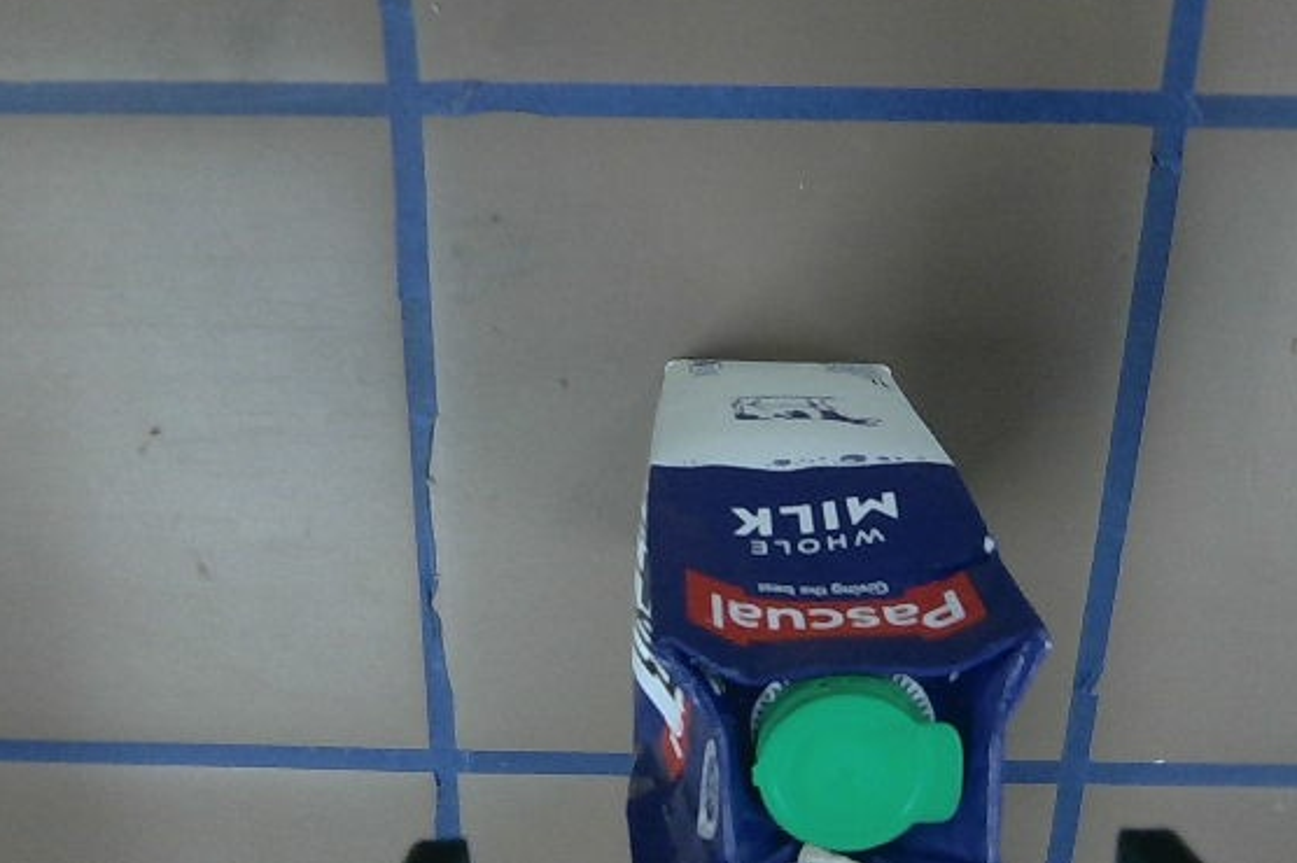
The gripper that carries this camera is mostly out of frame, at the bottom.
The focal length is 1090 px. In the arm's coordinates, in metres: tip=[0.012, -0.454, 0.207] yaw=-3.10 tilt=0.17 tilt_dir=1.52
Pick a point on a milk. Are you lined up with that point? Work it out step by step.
Milk: at (819, 726)
Going straight down, the gripper lands at: (778, 762)
Error right in the picture ≈ 0.007 m
Error up in the picture ≈ 0.007 m
Picture right, in the arm's axes = (cos(yaw), sin(yaw)) = (cos(-3.10), sin(-3.10)) = (-0.999, -0.042)
Picture up, in the arm's axes = (-sin(yaw), cos(yaw)) = (0.042, -0.999)
Move = error right * picture right + error up * picture up = 0.007 * (-0.999, -0.042) + 0.007 * (0.042, -0.999) = (-0.007, -0.007) m
Goal = tip + move = (0.012, -0.454) + (-0.007, -0.007) = (0.005, -0.461) m
Length of the move = sqrt((-0.007)^2 + (-0.007)^2) = 0.010 m
Lined up (within 0.02 m)? 0.010 < 0.02, so yes
